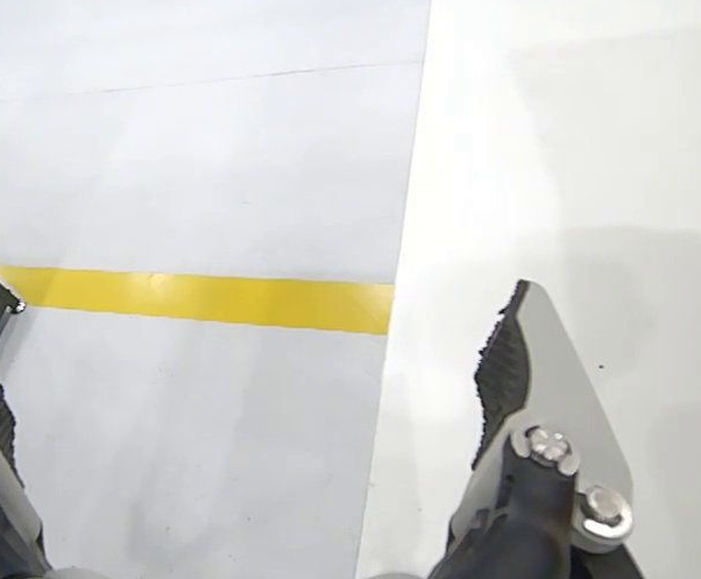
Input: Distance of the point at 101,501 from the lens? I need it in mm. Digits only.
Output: 852
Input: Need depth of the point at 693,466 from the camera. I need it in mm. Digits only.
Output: 225
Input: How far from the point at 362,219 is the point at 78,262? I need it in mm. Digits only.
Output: 596
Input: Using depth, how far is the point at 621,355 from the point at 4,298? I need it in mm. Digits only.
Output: 1101
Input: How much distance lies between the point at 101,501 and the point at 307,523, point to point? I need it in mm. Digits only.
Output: 334
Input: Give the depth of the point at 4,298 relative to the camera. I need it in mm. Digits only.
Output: 1007
